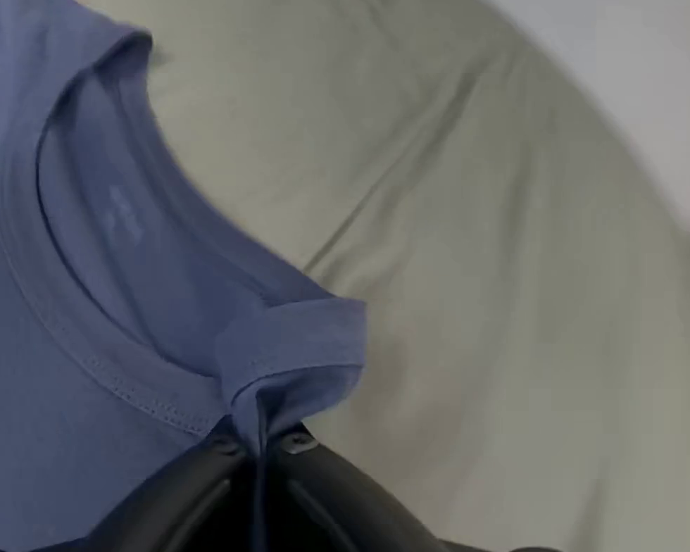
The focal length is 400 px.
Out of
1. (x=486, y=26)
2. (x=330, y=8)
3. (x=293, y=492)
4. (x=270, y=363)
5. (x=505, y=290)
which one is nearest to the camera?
(x=293, y=492)

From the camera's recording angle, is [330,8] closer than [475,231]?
No

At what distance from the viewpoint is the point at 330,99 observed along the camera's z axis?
217 millimetres

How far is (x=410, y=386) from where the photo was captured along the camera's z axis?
0.536ft

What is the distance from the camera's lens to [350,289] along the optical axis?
0.17 m

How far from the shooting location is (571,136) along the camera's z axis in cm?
42.7

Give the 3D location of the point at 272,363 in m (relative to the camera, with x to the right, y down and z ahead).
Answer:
(-0.019, 0.024, 0.104)

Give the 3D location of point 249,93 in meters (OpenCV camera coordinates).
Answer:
(-0.047, -0.095, 0.189)

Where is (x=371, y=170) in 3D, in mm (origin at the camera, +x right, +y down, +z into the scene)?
(15, -55, 205)

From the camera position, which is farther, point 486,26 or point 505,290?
point 486,26

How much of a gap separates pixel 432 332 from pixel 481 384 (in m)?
0.04

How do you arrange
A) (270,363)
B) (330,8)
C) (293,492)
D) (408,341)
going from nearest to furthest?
(293,492) < (270,363) < (408,341) < (330,8)

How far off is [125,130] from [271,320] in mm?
105

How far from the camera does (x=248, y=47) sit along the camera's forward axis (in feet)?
0.68

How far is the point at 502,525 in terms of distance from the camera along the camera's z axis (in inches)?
6.25

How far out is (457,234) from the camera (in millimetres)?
218

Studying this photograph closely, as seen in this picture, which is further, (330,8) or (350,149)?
(330,8)

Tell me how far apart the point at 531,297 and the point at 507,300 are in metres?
0.03

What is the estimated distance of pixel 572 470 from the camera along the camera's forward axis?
0.20 meters

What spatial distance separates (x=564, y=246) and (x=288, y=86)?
231 mm

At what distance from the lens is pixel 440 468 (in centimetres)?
15.5

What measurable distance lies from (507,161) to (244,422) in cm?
27.9

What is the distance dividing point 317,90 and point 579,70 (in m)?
0.81
